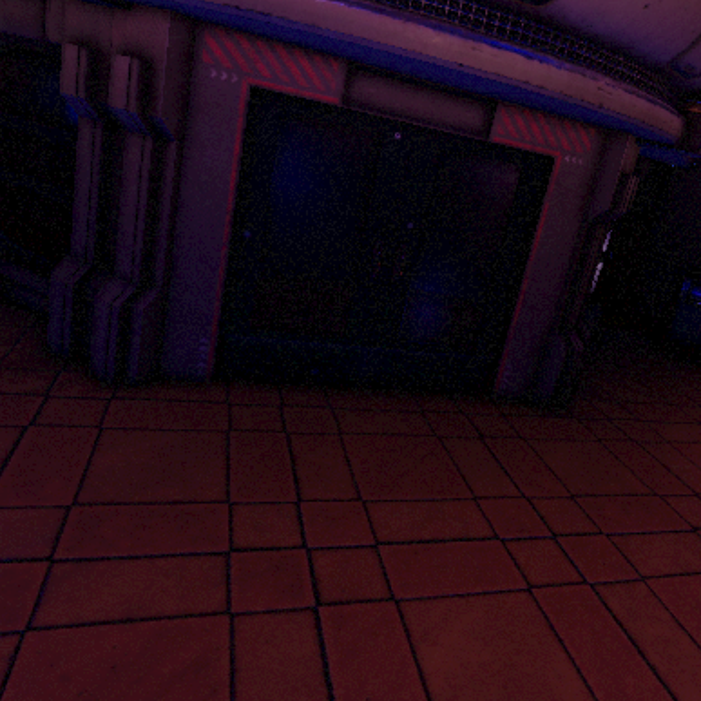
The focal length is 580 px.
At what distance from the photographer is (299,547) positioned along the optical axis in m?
3.71

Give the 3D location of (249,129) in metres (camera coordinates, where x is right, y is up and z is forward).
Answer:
(-0.80, 1.82, 4.72)

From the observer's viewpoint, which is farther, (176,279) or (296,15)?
(176,279)

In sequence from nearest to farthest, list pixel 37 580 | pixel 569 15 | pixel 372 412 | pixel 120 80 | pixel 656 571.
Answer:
pixel 37 580
pixel 569 15
pixel 656 571
pixel 120 80
pixel 372 412

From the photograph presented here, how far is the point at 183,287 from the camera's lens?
508cm

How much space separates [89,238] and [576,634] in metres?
4.72

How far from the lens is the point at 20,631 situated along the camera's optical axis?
3.00m

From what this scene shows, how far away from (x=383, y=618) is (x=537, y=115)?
4.25m

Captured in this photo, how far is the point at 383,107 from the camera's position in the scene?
189 inches

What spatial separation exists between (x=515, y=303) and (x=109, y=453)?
12.4 feet

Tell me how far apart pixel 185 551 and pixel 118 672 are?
0.76 metres

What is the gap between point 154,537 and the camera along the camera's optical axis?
3.64 m

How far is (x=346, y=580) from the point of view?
3.51 m

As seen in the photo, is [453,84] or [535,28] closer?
[535,28]

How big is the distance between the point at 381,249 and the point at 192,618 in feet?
10.8

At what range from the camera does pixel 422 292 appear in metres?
5.62

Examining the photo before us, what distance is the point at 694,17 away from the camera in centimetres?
367

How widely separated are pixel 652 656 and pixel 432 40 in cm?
391

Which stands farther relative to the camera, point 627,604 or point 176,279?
point 176,279

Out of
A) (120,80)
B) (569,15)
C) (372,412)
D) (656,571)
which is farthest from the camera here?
(372,412)

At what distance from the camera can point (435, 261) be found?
551cm

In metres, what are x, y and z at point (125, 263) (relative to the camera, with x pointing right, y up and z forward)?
(-1.78, 0.74, 4.97)

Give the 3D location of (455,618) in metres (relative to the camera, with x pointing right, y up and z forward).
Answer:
(0.61, -1.48, 3.35)
